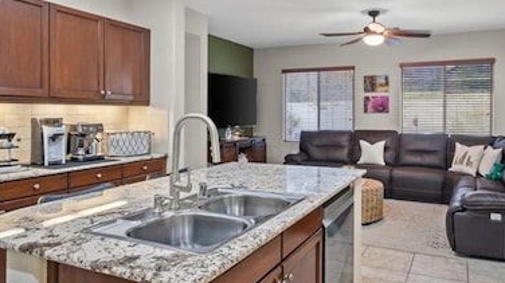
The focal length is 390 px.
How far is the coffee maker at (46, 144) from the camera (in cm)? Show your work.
Edges: (47, 117), (47, 165)
Actual size ≈ 38.2 cm
Apparent size = 165 - 117 = 48 px
Depth = focal length * actual size / apparent size = 390 * 38.2 / 48 = 310.4 cm
